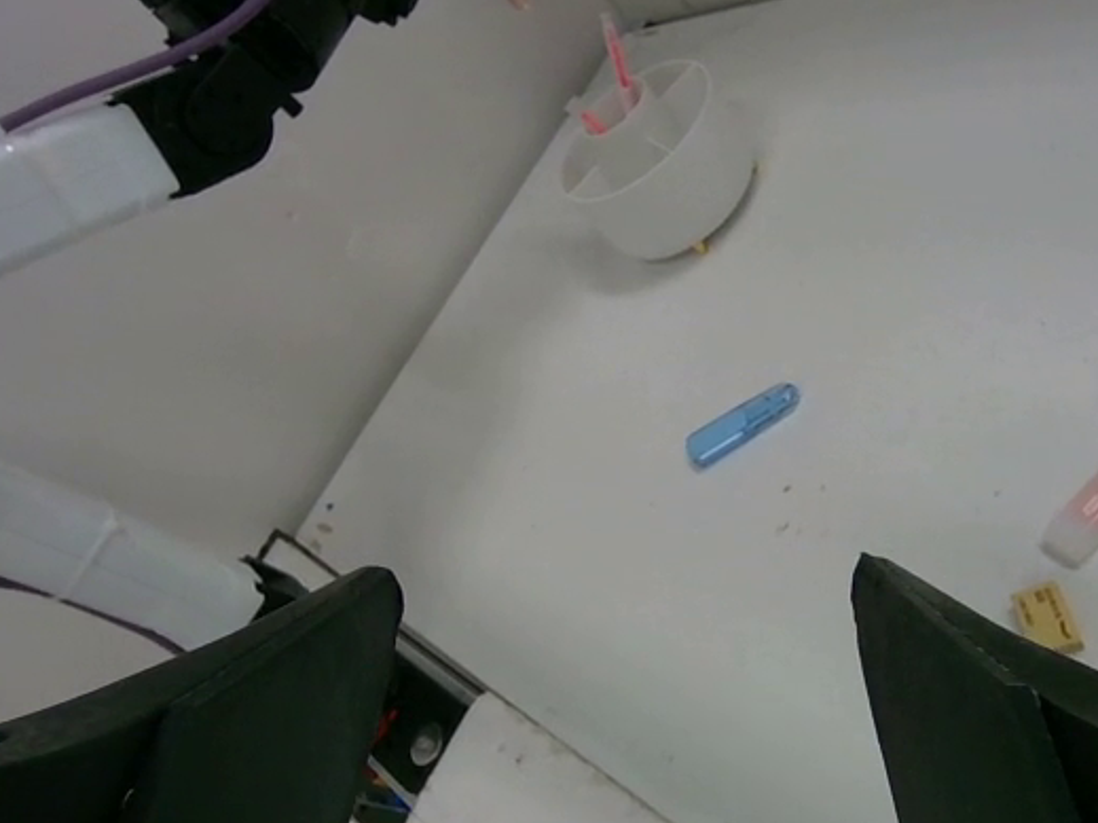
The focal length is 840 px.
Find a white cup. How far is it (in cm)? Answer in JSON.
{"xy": [656, 180], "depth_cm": 62.7}
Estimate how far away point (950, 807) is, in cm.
10.1
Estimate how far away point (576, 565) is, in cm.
60.3
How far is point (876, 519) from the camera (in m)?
0.481
